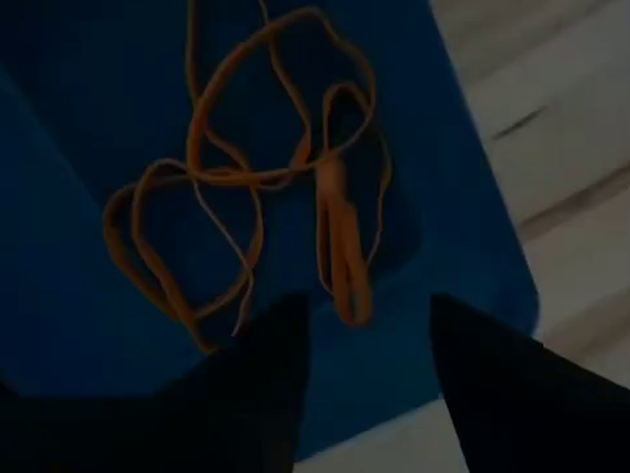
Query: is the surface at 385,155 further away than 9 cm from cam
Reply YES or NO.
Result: YES
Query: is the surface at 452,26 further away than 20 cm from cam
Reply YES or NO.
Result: NO
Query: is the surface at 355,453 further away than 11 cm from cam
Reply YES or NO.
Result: YES
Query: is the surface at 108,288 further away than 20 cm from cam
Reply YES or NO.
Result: NO
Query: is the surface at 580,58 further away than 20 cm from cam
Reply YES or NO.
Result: NO
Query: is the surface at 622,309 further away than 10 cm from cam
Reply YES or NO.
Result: YES
